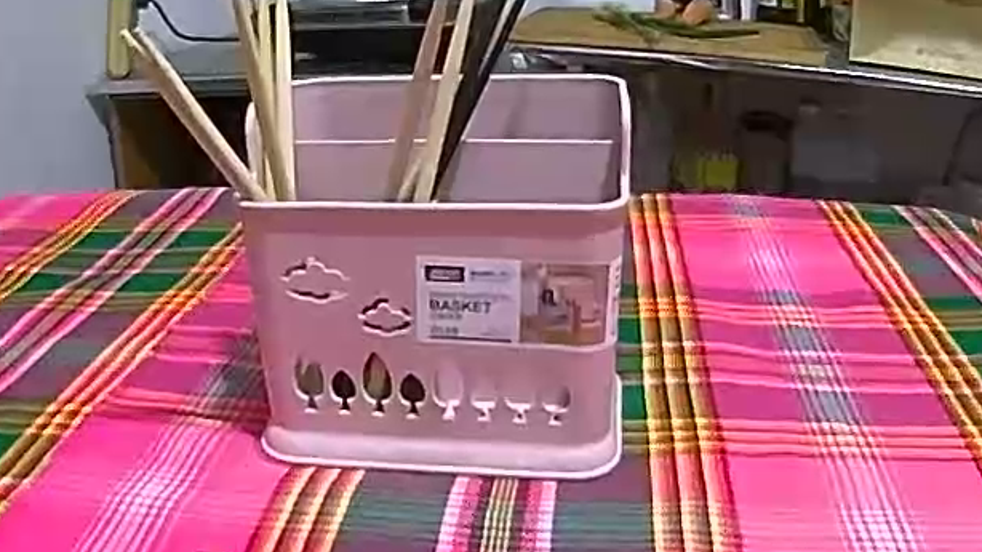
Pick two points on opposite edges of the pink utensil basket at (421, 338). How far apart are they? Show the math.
Physical size ≈ 14.1 cm
Edges: (250, 276), (622, 276)
Size in pixels = 622 - 250 = 372 px
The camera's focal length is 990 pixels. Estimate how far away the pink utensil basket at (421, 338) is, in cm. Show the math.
Distance = focal length × physical size / size in pixels = 990 × 14.1 / 372 = 37.5 cm
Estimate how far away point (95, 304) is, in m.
0.58
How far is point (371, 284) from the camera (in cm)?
36.7
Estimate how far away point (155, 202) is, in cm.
76.4
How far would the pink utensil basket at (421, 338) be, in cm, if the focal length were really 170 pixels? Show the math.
Distance = focal length × physical size / size in pixels = 170 × 14.1 / 372 = 6.4 cm
